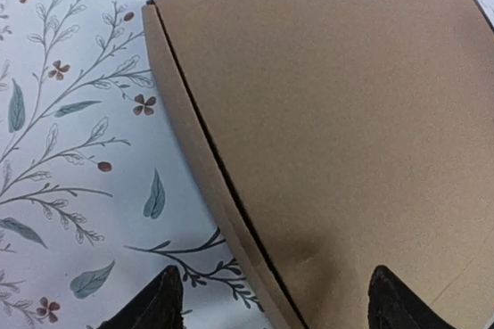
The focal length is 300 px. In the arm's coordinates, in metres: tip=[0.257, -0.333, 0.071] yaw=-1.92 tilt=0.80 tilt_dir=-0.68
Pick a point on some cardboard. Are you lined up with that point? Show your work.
Cardboard: pixel (354, 122)
Where the gripper would land if lowered vertically: (266, 279)
Offset right in the image ≈ 0.040 m
Offset up in the image ≈ 0.065 m
Image right, in the arm's axes = (cos(yaw), sin(yaw)) = (cos(-1.92), sin(-1.92)) = (-0.342, -0.940)
Image up, in the arm's axes = (-sin(yaw), cos(yaw)) = (0.940, -0.342)
Move = offset right × image right + offset up × image up = 0.040 × (-0.342, -0.940) + 0.065 × (0.940, -0.342) = (0.047, -0.060) m
Goal = tip + move = (0.257, -0.333) + (0.047, -0.060) = (0.304, -0.393) m
Length of the move = √(0.047² + (-0.060)²) = 0.076 m
Lined up (within 0.02 m)? 0.076 ≥ 0.02, so no
